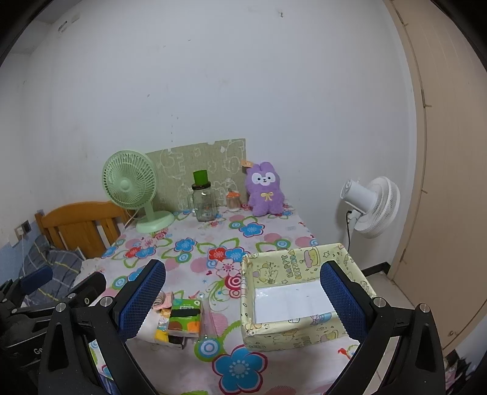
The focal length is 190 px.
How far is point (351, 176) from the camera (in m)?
0.811
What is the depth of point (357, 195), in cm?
66.0
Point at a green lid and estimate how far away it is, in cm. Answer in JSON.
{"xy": [200, 176], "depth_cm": 64.2}
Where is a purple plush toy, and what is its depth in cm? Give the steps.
Position in the image: (262, 180)
Endpoints: (247, 191), (279, 186)
Apparent span = √((279 − 247)² + (191 − 186)²) = 32 px
Actual span ≈ 12.1 cm
Depth = focal length × actual span / apparent span = 190 × 12.1 / 32 = 71.8 cm
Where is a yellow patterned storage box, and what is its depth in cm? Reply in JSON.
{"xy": [298, 265], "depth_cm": 33.3}
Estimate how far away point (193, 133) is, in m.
0.700
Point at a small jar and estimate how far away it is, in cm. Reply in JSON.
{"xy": [234, 196], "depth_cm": 71.2}
